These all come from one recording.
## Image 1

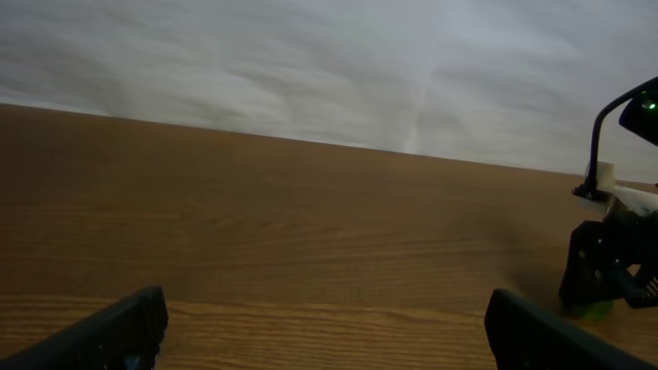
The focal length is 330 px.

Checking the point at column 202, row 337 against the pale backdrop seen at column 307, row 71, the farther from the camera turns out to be the pale backdrop seen at column 307, row 71.
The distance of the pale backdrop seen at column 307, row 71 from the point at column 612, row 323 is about 21.1 inches.
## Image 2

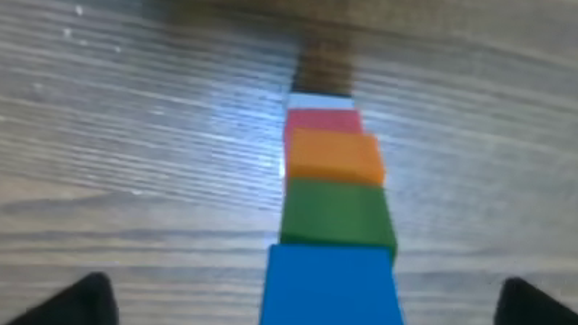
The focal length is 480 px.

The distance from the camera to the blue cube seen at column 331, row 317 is 3.4 inches.
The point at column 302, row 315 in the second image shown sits 3.4 inches from the camera.
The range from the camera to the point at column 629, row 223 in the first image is 11.6 inches.
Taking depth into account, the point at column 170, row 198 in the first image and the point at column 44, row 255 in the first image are 5.4 inches apart.
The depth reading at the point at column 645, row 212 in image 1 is 12.0 inches.
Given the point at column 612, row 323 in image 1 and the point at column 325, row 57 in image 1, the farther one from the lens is the point at column 325, row 57 in image 1.
